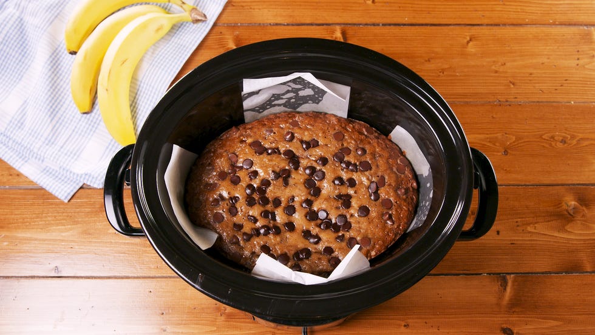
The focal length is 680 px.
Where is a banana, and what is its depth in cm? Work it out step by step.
Pixel: (125, 70)
Edges: (107, 127), (152, 13)
Apparent size = √((152 - 107)² + (127 - 13)²) = 123 px
True size ≈ 15.8 cm
Depth = focal length × true size / apparent size = 680 × 15.8 / 123 = 87.3 cm
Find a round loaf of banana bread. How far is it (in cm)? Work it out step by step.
Pixel: (301, 190)
Edges: (186, 192), (416, 190)
Apparent size = √((416 - 186)² + (192 - 190)²) = 230 px
True size ≈ 25.1 cm
Depth = focal length × true size / apparent size = 680 × 25.1 / 230 = 74.2 cm
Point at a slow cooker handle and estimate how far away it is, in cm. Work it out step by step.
Pixel: (118, 193)
Edges: (118, 151), (120, 233)
Apparent size = √((120 - 118)² + (233 - 151)²) = 82 px
True size ≈ 8.3 cm
Depth = focal length × true size / apparent size = 680 × 8.3 / 82 = 68.8 cm
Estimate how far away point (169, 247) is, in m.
0.637
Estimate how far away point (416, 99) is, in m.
0.706
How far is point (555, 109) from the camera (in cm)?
92.2
